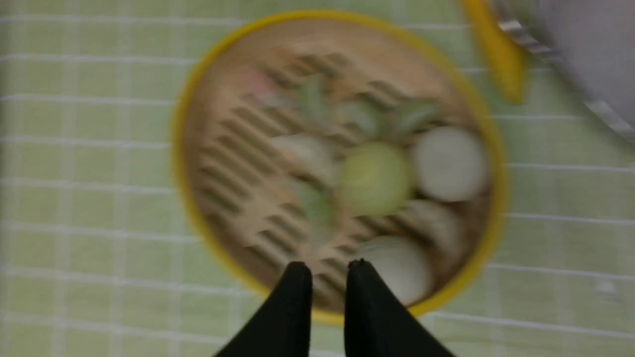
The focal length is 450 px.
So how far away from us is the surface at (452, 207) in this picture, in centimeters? It's about 31.6 cm away.
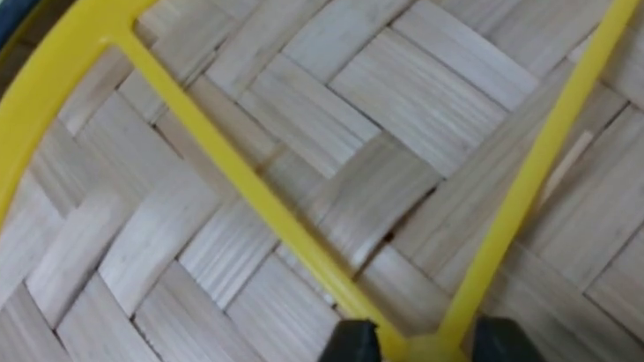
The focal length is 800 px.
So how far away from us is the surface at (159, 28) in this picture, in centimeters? It's about 15.1 cm away.
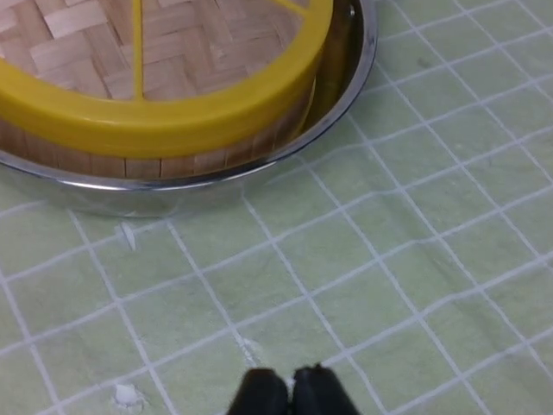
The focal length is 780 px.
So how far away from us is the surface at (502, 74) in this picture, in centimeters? It's about 56.1 cm away.
